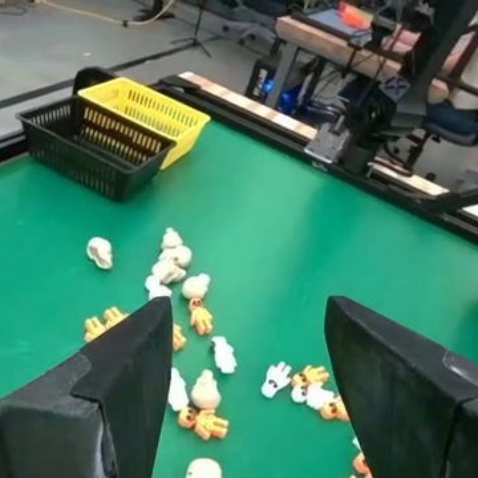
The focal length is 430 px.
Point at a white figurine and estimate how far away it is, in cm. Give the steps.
Pixel: (225, 352)
Edge pixels: (220, 336), (228, 373)
Span in pixels = sqrt((228 - 220)**2 + (373 - 336)**2) = 38 px
Real span ~ 3.1 cm
Distance = focal length * real span / span in pixels = 430 * 3.1 / 38 = 35.1 cm
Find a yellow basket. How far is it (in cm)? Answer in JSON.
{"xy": [130, 98], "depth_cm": 62.8}
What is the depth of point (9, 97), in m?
2.185
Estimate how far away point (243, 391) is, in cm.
34.3
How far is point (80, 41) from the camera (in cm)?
305.5
